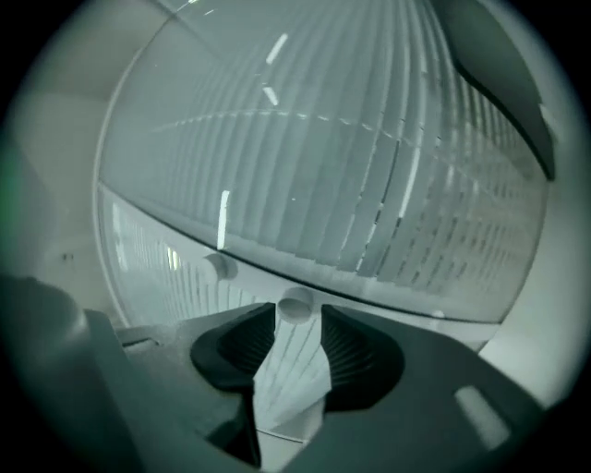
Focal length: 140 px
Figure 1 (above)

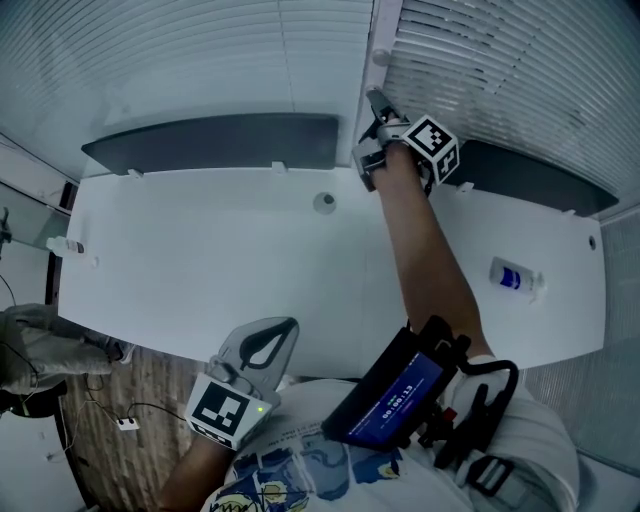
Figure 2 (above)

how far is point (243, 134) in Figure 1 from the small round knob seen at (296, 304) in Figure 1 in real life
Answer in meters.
0.178

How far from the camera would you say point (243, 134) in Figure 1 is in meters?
0.129

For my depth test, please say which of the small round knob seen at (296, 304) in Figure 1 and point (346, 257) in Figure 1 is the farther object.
point (346, 257) in Figure 1

